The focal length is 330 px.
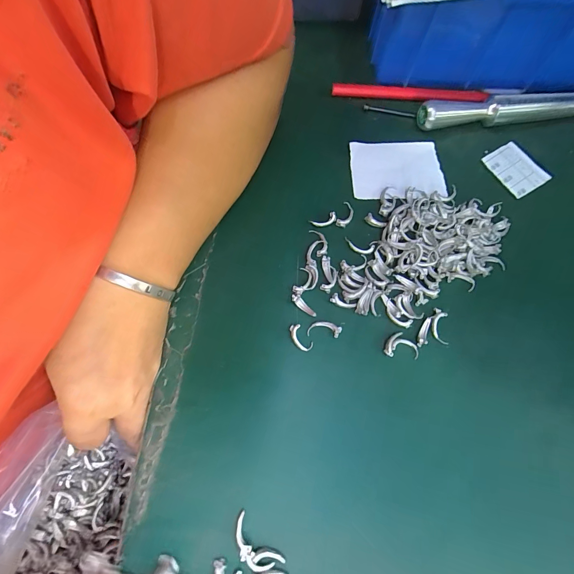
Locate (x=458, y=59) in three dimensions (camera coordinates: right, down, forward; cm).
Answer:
(14.1, -18.7, 26.9)

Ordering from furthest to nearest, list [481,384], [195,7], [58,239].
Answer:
[481,384]
[195,7]
[58,239]

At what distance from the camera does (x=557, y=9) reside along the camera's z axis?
22.9 cm

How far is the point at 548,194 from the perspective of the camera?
272mm

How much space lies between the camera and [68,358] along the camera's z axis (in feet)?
0.591

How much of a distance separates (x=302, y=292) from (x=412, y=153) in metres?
0.158

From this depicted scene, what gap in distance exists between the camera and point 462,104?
0.899ft

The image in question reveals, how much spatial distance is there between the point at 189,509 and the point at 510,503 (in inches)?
7.89

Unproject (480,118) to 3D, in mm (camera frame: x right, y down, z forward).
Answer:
(165, -143, 278)

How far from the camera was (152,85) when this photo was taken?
157mm

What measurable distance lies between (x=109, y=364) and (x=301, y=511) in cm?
14.5

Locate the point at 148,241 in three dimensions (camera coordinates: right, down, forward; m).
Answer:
(-0.081, -0.027, 0.193)

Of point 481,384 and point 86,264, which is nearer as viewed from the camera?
point 86,264

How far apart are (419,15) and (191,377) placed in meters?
0.296

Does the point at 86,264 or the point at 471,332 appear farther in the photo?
the point at 471,332

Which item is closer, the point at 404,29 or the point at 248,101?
the point at 248,101

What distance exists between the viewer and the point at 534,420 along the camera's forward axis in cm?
22.3

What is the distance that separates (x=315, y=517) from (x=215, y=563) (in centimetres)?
6.3

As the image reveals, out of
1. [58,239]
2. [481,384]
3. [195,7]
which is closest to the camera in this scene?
[58,239]

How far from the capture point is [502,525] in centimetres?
20.4

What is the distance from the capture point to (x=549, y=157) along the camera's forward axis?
27.9 centimetres

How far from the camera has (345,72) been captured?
0.293 m

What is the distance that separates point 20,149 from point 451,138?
304mm
